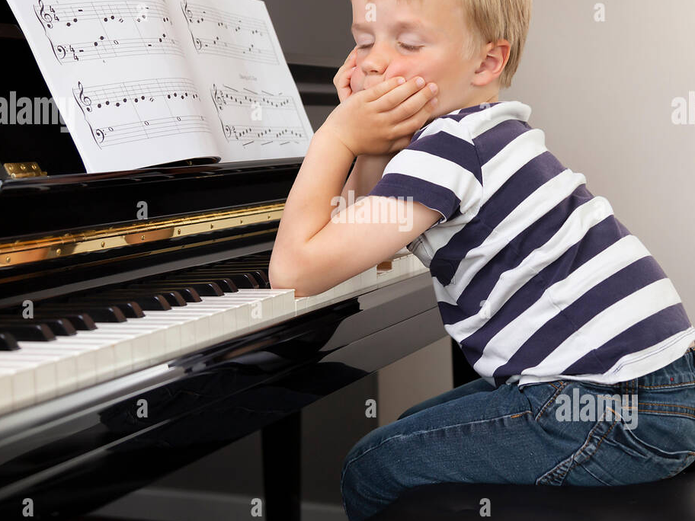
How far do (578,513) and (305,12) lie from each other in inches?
53.0

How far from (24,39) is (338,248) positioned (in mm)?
550

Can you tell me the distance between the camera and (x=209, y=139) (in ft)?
4.34

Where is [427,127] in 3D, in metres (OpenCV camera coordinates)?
(0.10, -0.16, 1.06)

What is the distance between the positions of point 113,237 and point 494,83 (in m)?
0.55

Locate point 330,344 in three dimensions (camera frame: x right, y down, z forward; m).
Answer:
(-0.02, 0.12, 1.21)

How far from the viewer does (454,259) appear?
107 cm

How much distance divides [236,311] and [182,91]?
41 cm

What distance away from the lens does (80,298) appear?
3.47ft

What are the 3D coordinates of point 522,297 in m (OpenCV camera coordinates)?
(0.21, 0.04, 1.04)

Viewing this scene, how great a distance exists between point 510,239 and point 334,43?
3.73 feet

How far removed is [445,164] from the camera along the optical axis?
1.00m

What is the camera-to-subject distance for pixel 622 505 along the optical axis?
100 cm

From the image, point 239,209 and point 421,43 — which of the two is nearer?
point 421,43

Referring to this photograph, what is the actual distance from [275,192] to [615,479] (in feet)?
2.41

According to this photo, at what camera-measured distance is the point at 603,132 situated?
254cm

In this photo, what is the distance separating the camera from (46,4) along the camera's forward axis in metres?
1.18

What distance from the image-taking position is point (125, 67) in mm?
1224

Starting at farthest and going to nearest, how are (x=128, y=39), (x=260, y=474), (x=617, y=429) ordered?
(x=260, y=474) > (x=128, y=39) > (x=617, y=429)

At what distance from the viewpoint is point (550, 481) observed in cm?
106

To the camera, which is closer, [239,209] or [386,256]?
[386,256]

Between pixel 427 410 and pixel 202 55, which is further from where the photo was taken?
pixel 202 55

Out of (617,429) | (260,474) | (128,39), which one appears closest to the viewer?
(617,429)
